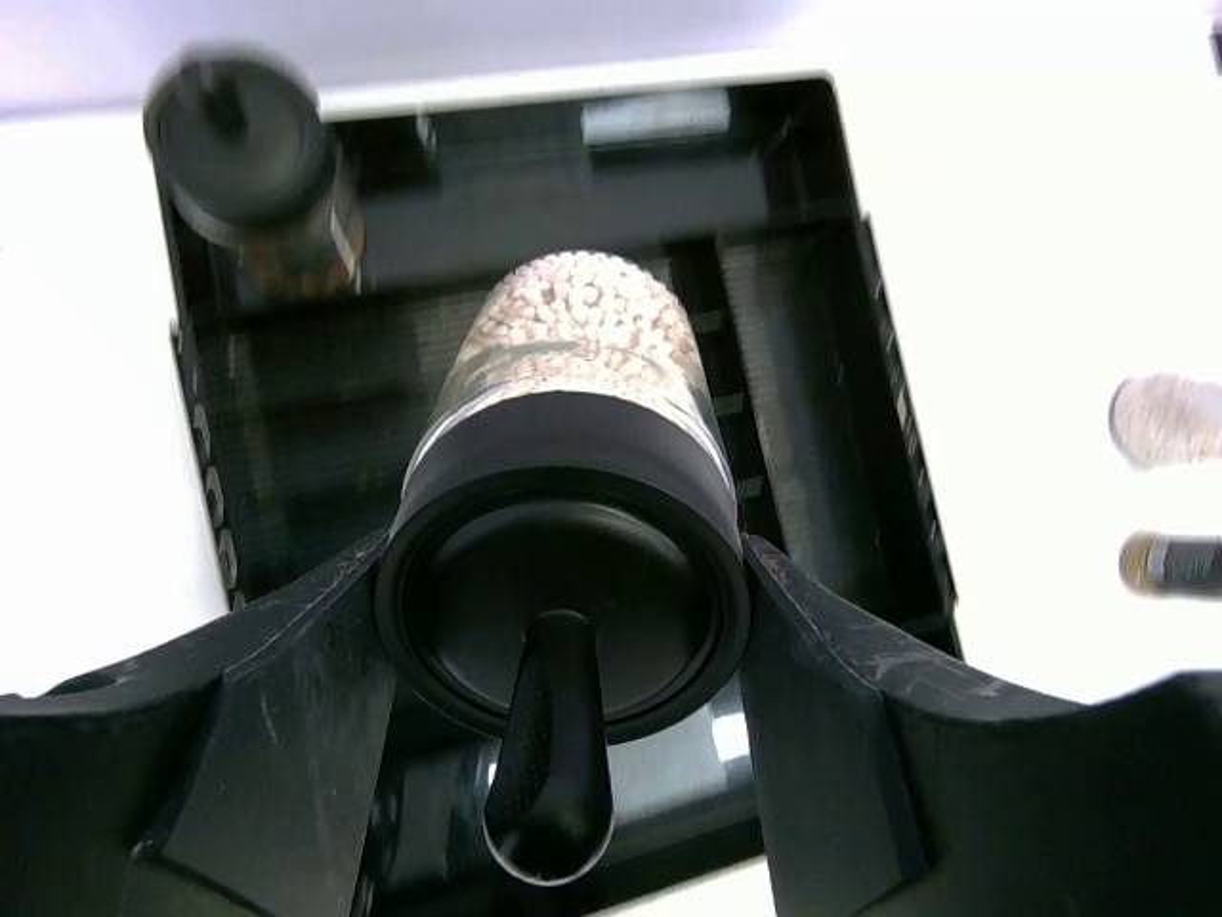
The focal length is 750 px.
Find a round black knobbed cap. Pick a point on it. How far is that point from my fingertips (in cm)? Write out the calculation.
Where the fingertips would meet: pixel (569, 550), depth ≈ 14.9 cm
Round black knobbed cap: pixel (239, 142), depth ≈ 26.4 cm
Forward = object depth − fingertip depth = 26.4 − 14.9 = 11.5 cm
Right of the fingertips ≈ -12.1 cm
Down from the fingertips ≈ -13.2 cm
Straight-line distance = √(forward² + right² + down²) = √(11.5² + (-12.1)² + (-13.2)²) = 21.3 cm
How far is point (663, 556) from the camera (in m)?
0.113
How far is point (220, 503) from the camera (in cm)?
31.5
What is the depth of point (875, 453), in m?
0.394
